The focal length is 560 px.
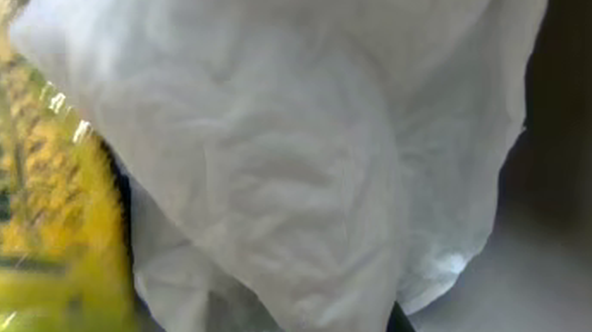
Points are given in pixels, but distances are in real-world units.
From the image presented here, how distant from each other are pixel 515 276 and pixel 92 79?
0.244 feet

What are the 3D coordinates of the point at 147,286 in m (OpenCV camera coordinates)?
(-0.022, 0.018, 0.087)

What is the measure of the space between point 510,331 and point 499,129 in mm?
41

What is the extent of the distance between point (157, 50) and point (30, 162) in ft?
0.090

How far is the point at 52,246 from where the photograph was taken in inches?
3.61

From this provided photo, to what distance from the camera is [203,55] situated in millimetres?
75

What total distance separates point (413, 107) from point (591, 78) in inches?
1.22

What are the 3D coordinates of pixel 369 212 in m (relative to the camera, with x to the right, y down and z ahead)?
(0.010, 0.006, 0.079)

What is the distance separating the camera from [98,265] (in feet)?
0.307

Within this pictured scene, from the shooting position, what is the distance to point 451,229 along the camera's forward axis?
0.269ft

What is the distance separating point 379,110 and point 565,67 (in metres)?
0.032

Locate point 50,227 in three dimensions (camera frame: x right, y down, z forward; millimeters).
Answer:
(-38, 9, 91)

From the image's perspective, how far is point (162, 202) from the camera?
0.083 m

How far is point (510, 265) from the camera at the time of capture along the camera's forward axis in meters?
0.095

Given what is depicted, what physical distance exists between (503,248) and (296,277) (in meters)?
0.038

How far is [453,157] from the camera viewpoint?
0.262 ft

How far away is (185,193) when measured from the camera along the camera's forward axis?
0.266ft

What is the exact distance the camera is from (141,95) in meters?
0.077
